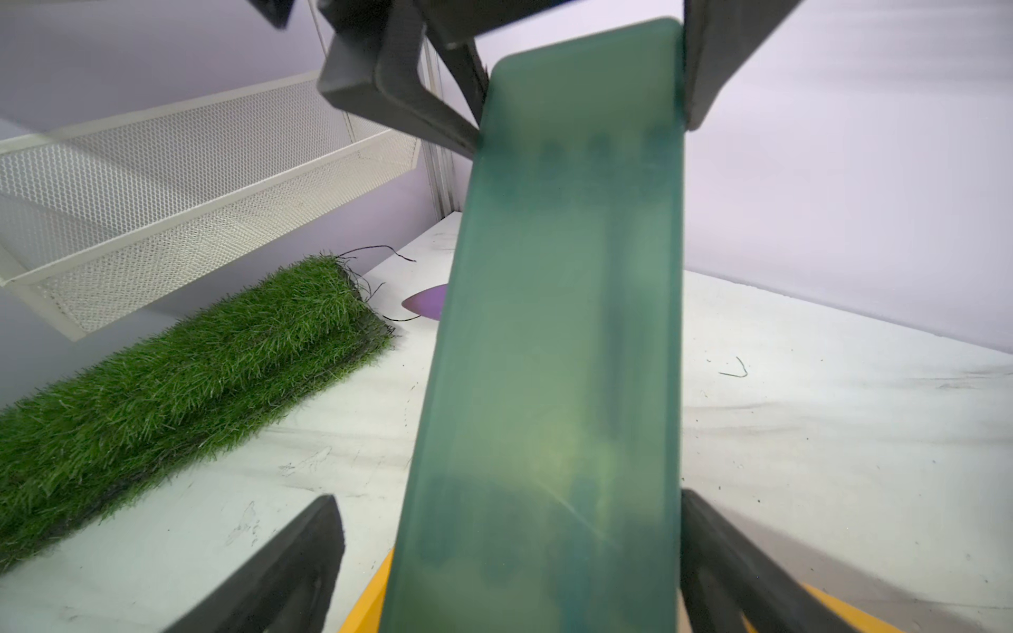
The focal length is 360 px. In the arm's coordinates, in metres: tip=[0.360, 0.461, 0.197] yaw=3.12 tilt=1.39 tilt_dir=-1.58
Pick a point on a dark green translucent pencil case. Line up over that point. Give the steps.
Dark green translucent pencil case: at (553, 356)
Going straight down, the gripper lands at: (502, 512)
Gap right in the picture ≈ 0.016 m
Gap up in the picture ≈ 0.023 m
Picture right, in the arm's axes = (cos(yaw), sin(yaw)) = (cos(3.12), sin(3.12)) = (-1.000, 0.022)
Picture up, in the arm's axes = (-sin(yaw), cos(yaw)) = (-0.022, -1.000)
Move = gap right * picture right + gap up * picture up = 0.016 * (-1.000, 0.022) + 0.023 * (-0.022, -1.000) = (-0.017, -0.023) m
Target = tip + move = (0.360, 0.461) + (-0.017, -0.023) = (0.343, 0.438) m
Distance to move = sqrt((-0.017)^2 + (-0.023)^2) = 0.029 m
Lined up already (within 0.02 m)? 0.029 >= 0.02, so no
